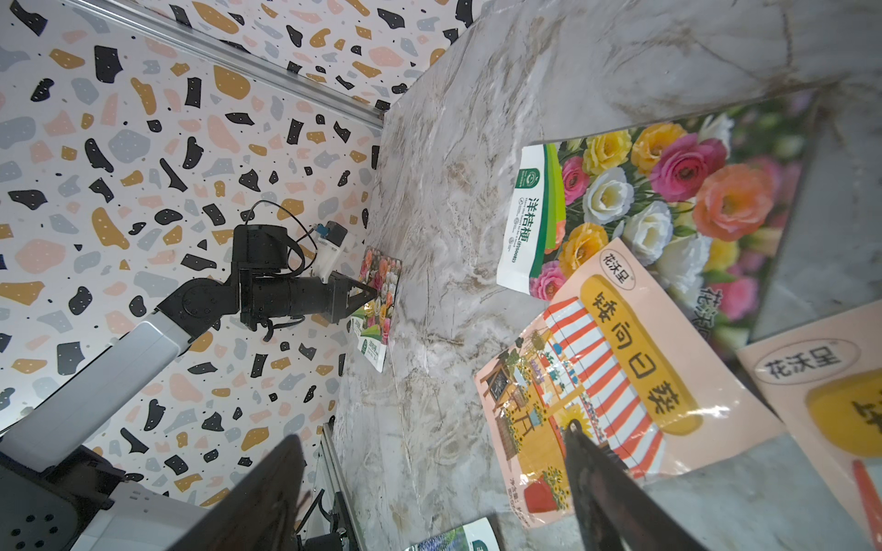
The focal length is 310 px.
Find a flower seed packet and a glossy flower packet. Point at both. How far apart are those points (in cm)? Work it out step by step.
Flower seed packet: at (381, 268), depth ~ 55.6 cm
Glossy flower packet: at (684, 186), depth ~ 16.7 cm
Offset in the image plane ~ 23.5 cm
Depth offset = 55.6 - 16.7 = 38.9 cm
Straight-line distance = sqrt(offset in the image plane**2 + depth offset**2) = sqrt(23.5**2 + 38.9**2) = 45.4 cm
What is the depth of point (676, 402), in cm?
15.3
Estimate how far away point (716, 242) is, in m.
0.152
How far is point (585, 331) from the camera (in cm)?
20.4
